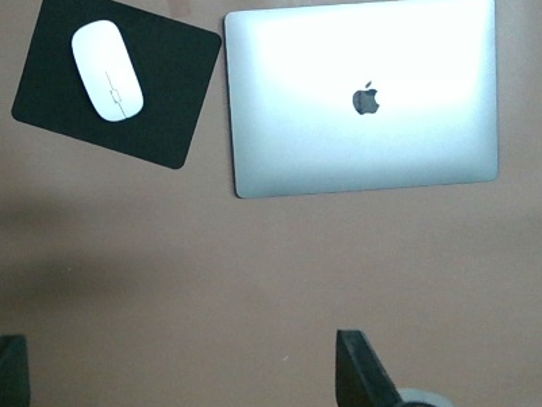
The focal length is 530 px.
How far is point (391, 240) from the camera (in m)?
0.616
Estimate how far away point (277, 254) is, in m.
0.619
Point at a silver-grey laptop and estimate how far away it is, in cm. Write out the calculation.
Pixel: (356, 98)
Edges: (231, 105), (495, 88)
Span in pixels = sqrt((495 - 231)^2 + (105 - 88)^2) = 265 px
Physical span: about 30.1 cm
Distance = focal length * physical span / span in pixels = 530 * 30.1 / 265 = 60.2 cm
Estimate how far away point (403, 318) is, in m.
0.626
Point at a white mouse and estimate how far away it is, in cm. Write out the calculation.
Pixel: (110, 79)
Edges: (89, 24), (124, 118)
Span in pixels = sqrt((124 - 89)^2 + (118 - 24)^2) = 100 px
Physical span: about 11.0 cm
Distance = focal length * physical span / span in pixels = 530 * 11.0 / 100 = 58.3 cm
